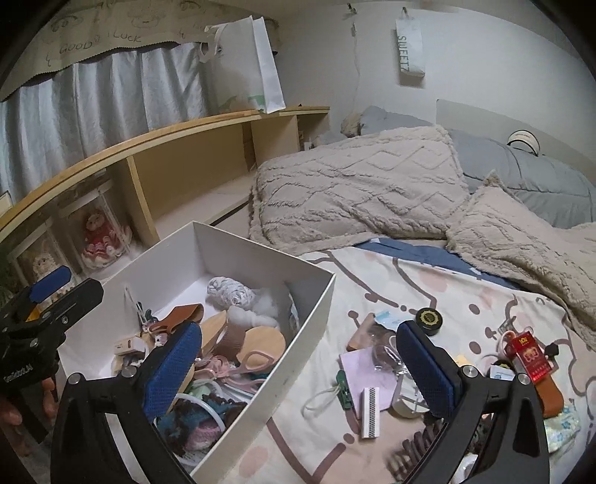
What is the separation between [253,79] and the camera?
22.52 inches

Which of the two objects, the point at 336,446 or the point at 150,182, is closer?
the point at 336,446

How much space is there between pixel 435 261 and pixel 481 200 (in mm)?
312

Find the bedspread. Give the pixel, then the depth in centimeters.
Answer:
(466, 290), 35.6 centimeters

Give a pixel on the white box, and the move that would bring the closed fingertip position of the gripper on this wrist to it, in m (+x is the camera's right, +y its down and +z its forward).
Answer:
(313, 320), offset (0.013, 0.031, 0.107)

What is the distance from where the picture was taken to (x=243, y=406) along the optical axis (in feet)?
0.588

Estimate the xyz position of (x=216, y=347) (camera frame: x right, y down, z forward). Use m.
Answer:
(-0.108, 0.116, 0.266)

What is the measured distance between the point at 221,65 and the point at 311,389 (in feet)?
3.066

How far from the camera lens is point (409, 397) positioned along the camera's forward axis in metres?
0.213

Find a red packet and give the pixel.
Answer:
(529,357)

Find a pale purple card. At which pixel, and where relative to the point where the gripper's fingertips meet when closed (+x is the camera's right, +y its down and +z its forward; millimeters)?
(367, 369), offset (88, 112, 140)

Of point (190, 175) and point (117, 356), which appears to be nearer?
point (117, 356)

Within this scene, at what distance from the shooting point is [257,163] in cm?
104.8

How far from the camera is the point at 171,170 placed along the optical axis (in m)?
0.686

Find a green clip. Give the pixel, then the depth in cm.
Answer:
(345, 389), 24.4 cm

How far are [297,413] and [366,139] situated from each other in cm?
71.9

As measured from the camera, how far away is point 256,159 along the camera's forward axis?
104.6 cm

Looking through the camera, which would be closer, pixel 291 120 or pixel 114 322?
pixel 114 322

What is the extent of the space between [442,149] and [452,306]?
51.2 centimetres

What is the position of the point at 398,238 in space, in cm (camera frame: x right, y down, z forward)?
(25.2, -4.6, 55.5)

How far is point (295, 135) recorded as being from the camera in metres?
0.880

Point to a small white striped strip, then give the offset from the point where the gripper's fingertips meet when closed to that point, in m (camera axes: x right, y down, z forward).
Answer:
(370,411), offset (0.079, 0.141, 0.081)

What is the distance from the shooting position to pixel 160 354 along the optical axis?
0.073 m
